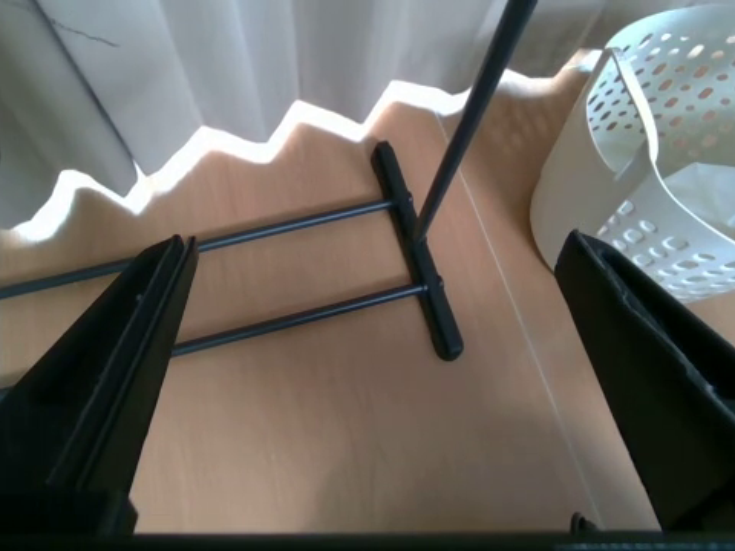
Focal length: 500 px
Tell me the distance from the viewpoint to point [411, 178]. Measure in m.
0.976 meters
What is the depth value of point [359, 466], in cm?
77.0 centimeters
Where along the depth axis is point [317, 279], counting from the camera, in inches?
34.4 inches
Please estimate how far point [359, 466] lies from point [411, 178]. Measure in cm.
53.3 centimeters
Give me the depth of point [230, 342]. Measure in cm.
81.3 centimeters
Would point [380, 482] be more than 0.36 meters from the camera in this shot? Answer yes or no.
yes
